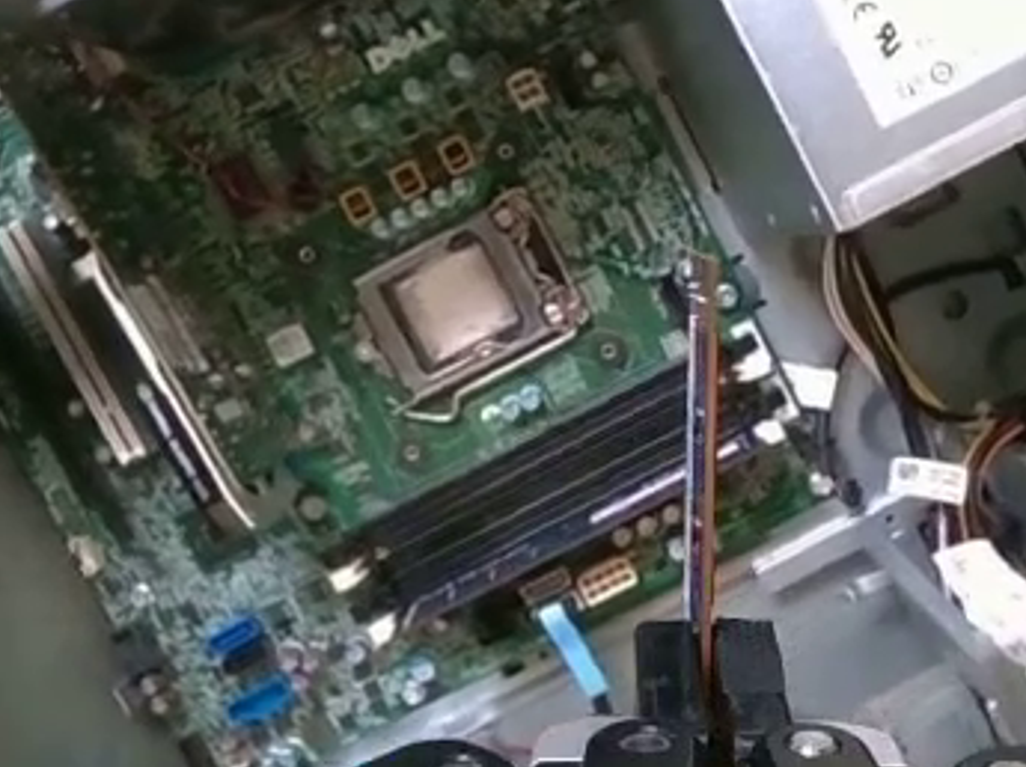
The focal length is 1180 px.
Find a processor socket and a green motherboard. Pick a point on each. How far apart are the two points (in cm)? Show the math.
Processor socket: at (474, 301), depth ≈ 39.2 cm
Green motherboard: at (388, 230), depth ≈ 38.7 cm
Difference across the image ≈ 3.6 cm
Depth difference = 39.2 - 38.7 = 0.5 cm
Straight-line distance = √(difference across the image² + depth difference²) = √(3.6² + 0.5²) = 3.6 cm
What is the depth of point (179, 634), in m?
0.40
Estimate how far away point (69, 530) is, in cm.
39.9
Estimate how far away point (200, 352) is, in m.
0.35
